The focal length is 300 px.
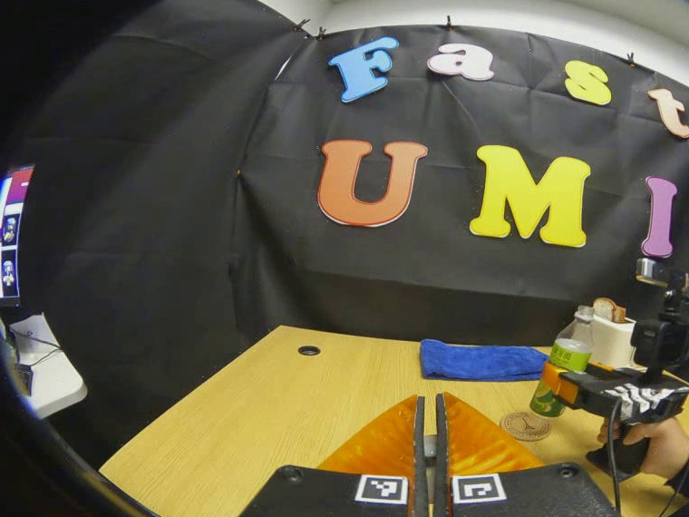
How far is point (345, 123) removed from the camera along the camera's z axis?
2.795 ft

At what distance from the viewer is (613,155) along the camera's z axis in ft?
1.764

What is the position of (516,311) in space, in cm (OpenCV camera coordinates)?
(43.9, 15.5, 64.0)

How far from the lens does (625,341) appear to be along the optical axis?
360mm

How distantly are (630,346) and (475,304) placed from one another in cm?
41.5

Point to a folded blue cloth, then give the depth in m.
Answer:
(482, 359), 0.556 m

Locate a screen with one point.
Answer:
(7, 237)

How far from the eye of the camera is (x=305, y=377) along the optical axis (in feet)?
1.728

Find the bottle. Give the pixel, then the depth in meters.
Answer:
[572, 350], 0.245 meters

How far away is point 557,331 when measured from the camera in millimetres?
600

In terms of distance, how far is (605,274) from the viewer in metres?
0.547

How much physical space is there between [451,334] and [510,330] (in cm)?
16.2

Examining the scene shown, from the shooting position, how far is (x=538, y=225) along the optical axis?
2.066 ft

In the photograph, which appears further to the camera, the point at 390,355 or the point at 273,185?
the point at 273,185

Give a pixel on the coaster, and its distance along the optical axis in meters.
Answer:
(525, 426), 0.312 meters

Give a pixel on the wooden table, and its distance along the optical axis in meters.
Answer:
(264, 418), 0.375 meters

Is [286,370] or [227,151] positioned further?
[227,151]

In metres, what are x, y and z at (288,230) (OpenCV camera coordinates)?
(-0.168, -0.092, 0.847)

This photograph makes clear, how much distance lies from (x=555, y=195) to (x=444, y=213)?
319mm

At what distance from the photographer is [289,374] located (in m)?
0.537

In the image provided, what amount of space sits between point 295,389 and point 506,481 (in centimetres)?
49.1
